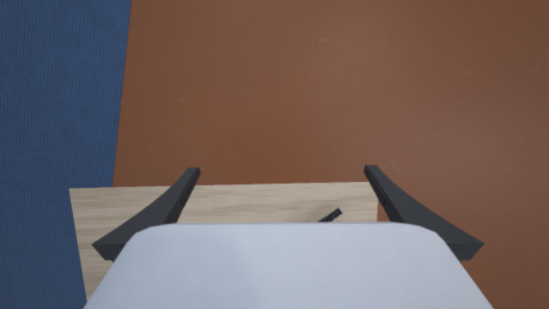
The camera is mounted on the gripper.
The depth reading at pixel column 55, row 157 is 38.5 in.
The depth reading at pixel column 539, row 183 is 7.6 in.
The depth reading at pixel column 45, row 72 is 36.4 in.
